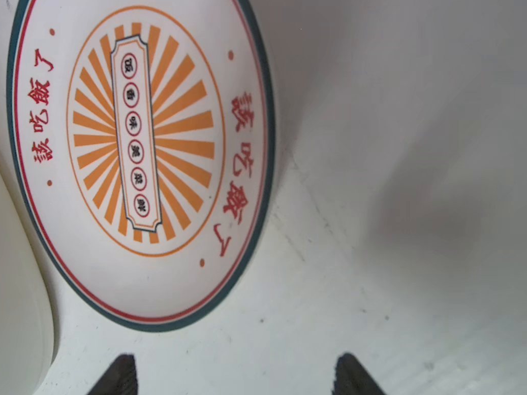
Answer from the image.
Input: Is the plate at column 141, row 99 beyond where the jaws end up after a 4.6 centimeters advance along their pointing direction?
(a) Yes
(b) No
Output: (a) Yes
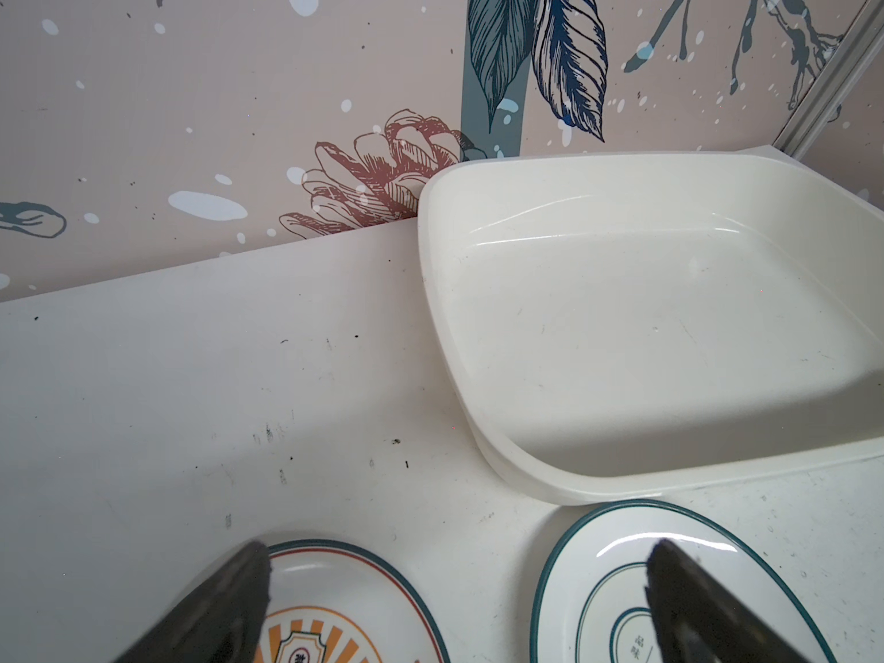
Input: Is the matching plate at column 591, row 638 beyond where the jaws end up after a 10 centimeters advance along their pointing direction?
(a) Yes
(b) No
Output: (b) No
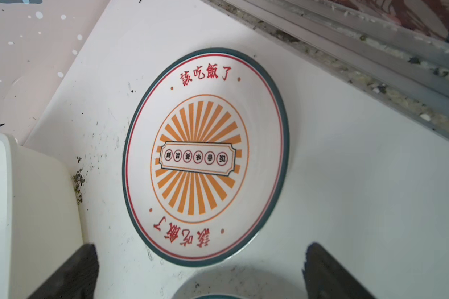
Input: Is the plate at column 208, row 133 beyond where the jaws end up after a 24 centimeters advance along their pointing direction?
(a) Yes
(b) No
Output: (b) No
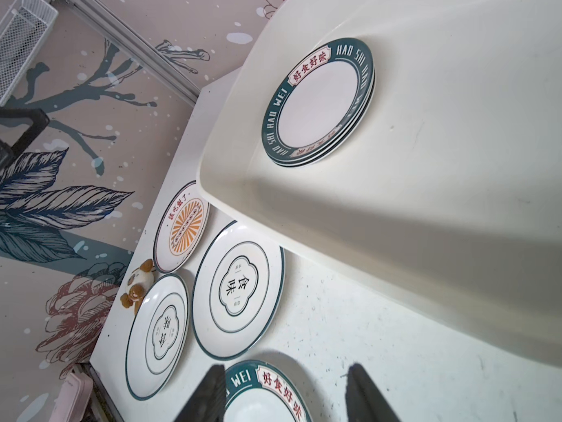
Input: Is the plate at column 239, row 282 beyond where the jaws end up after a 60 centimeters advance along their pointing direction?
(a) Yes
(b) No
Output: (b) No
